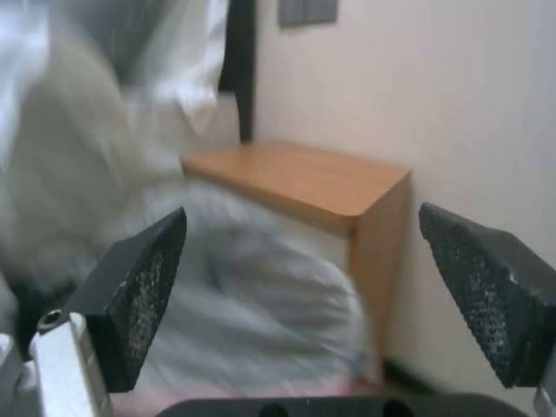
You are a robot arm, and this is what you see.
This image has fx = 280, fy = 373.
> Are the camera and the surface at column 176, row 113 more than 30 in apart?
nope
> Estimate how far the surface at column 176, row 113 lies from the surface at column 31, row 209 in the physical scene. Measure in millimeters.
236 mm
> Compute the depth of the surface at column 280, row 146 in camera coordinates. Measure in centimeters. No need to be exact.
75 cm
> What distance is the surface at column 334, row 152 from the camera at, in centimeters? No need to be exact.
73 cm
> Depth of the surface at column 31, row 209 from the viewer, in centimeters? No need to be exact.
32 cm
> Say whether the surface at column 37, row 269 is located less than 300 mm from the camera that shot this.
nope
